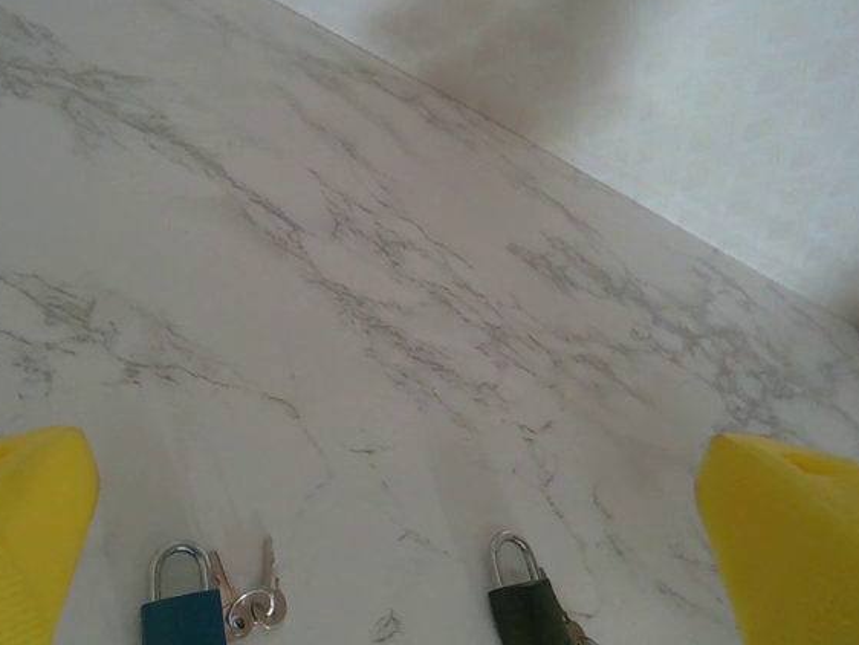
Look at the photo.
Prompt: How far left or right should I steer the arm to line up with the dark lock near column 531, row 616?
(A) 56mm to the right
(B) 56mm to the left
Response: (A)

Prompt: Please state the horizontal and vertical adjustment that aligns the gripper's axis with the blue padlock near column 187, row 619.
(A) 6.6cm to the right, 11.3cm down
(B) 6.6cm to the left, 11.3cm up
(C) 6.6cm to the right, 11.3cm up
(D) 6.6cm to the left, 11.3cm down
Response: (D)

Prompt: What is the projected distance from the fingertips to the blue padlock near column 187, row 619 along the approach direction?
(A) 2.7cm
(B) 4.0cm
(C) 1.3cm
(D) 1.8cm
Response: (B)

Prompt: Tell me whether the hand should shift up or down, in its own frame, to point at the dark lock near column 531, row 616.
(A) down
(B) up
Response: (A)

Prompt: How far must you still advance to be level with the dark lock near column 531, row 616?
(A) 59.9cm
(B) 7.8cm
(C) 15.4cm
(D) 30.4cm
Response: (B)

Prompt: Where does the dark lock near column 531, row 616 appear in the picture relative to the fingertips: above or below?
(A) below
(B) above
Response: (A)

